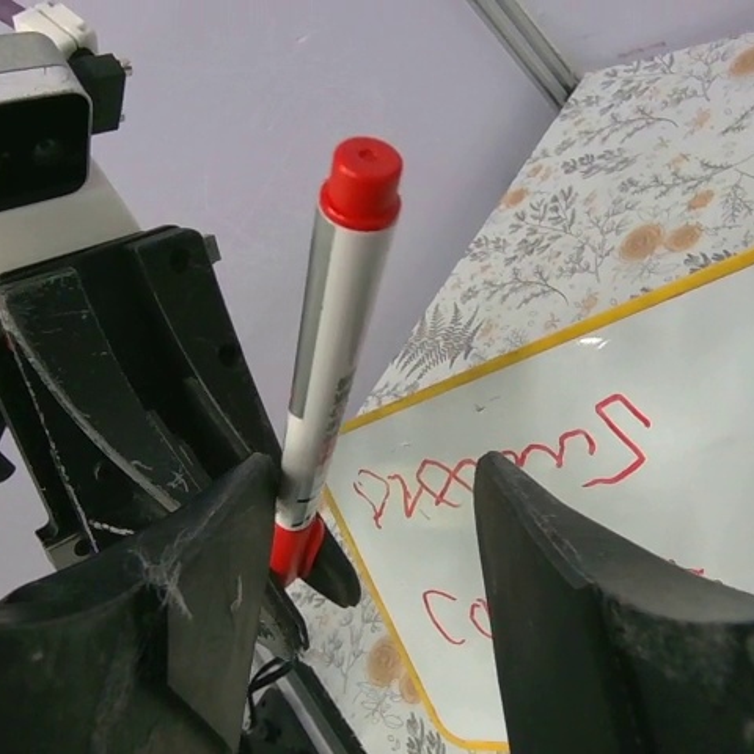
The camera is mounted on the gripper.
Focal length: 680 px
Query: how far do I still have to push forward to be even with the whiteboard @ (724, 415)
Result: 8.0 cm
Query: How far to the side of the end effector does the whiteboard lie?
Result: Right by 13.8 cm
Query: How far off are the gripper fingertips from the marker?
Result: 7.9 cm
